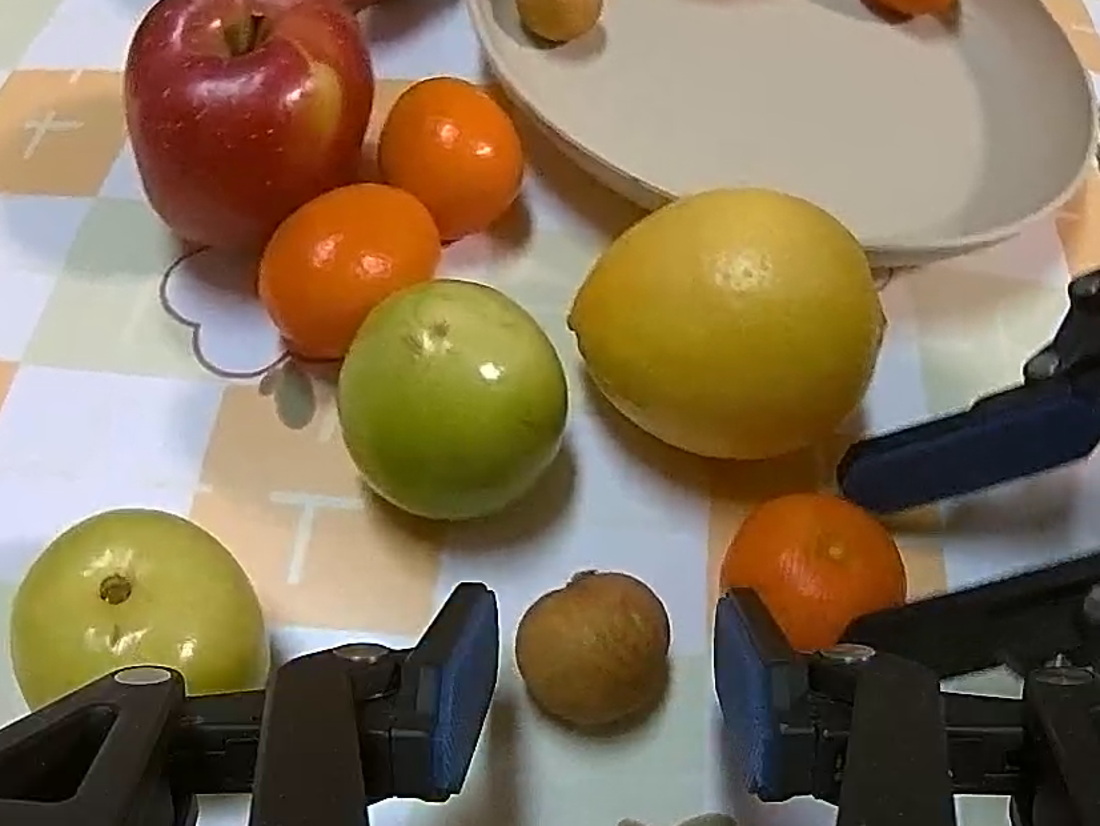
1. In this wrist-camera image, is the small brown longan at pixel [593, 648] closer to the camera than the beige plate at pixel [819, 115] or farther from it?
closer
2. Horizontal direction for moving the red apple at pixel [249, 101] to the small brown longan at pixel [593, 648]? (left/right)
right
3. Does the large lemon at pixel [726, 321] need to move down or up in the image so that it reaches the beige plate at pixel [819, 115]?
up
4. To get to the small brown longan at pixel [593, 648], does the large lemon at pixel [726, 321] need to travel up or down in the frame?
down
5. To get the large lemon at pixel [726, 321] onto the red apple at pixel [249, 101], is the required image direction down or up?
up
